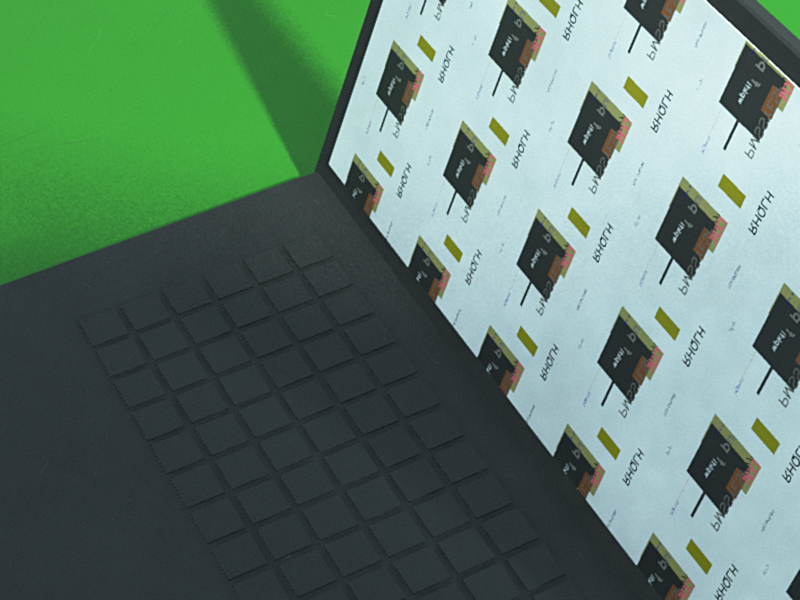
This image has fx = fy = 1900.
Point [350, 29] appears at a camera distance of 0.949 m.
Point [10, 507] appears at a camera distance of 0.727 m.
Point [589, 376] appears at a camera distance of 0.709 m.
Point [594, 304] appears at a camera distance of 0.703 m.
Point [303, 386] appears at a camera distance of 0.768 m.
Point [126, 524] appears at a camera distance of 0.721 m.
